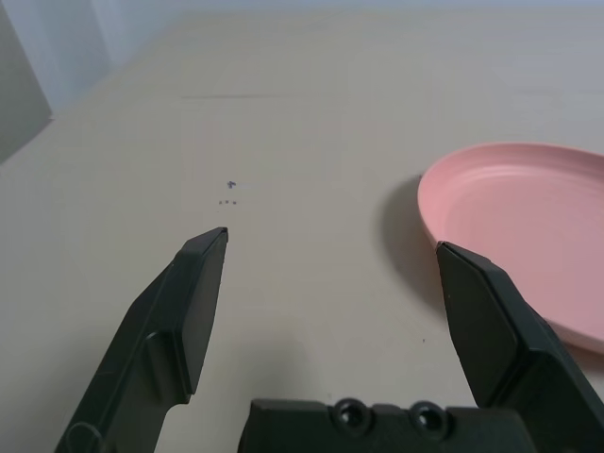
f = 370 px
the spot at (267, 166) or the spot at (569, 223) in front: The spot at (569, 223).
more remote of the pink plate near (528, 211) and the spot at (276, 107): The spot at (276, 107).
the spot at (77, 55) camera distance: 64.5 cm.
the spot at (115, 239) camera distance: 25.6 cm.
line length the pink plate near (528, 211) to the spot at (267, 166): 19.5 cm.
